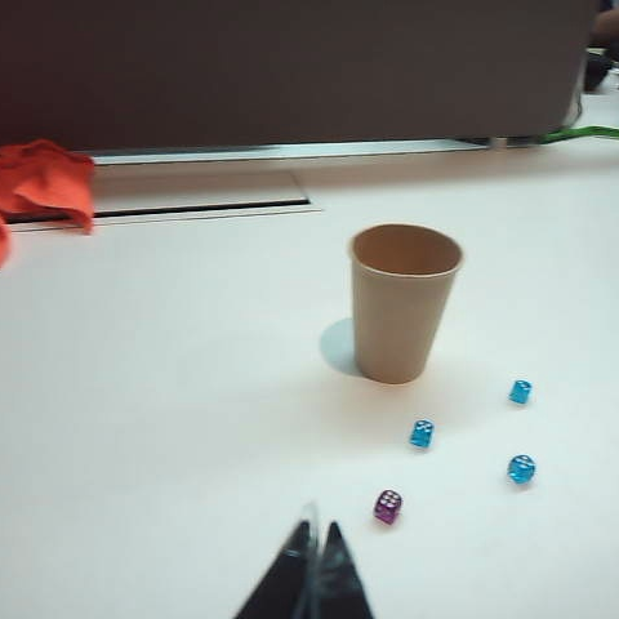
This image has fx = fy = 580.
Prompt: Quick one: is the paper cup under 5 in wide? (yes/no)
Response: Yes.

Prompt: Depth reading at the paper cup? Tell me briefly.
Response: Depth: 14.3 in.

Prompt: What's the as-the-crow-flies distance from the paper cup at pixel [401, 303] to the purple dice at pixel [388, 507]? Tell me briefly.
Response: Just about 4.8 in.

